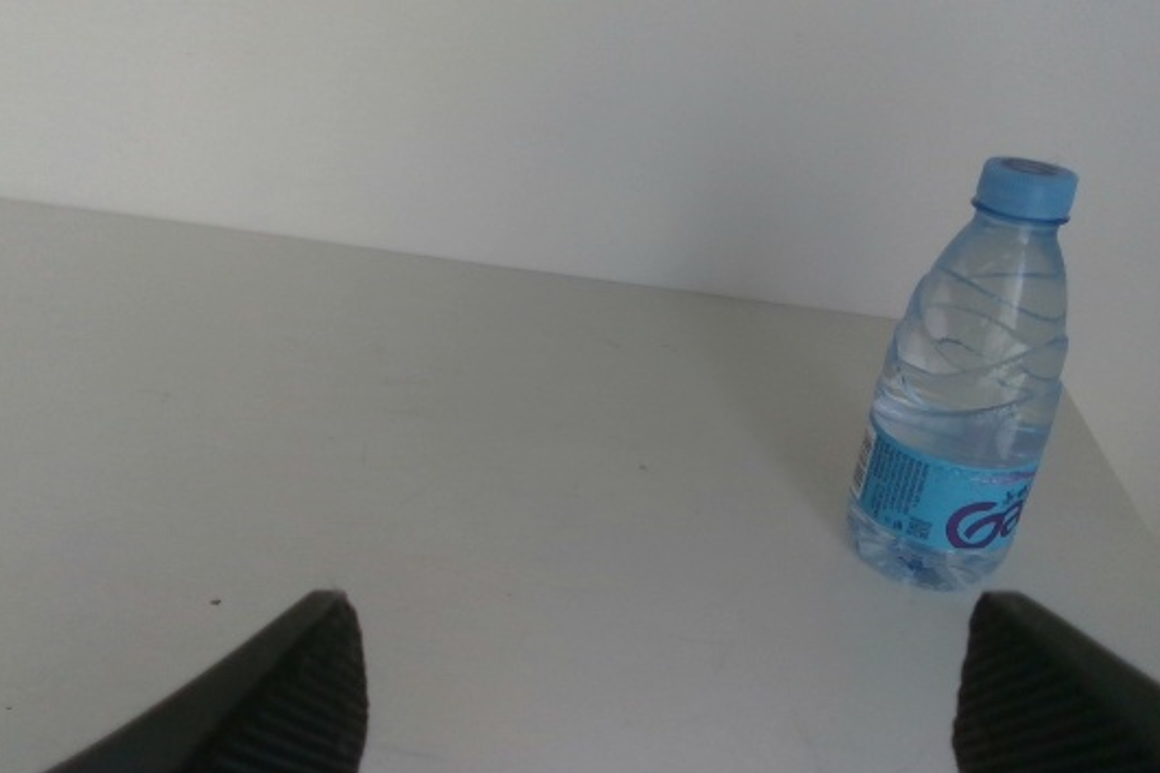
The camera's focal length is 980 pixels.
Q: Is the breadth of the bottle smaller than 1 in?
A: Nope
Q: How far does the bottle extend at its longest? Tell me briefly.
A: Measured end to end, the bottle is approximately 6.3 in.
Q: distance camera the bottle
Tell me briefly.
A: Seen from the camera, the bottle lies at a depth of 13.7 in.
